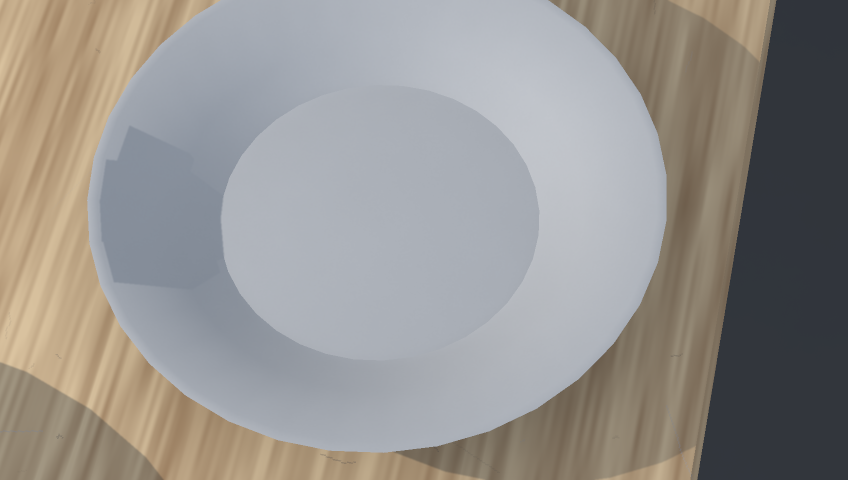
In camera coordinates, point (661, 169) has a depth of 0.645 m.
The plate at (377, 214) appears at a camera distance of 0.660 m.
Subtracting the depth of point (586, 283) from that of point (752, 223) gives 0.901 m.
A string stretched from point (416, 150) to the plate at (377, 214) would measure 0.026 m.
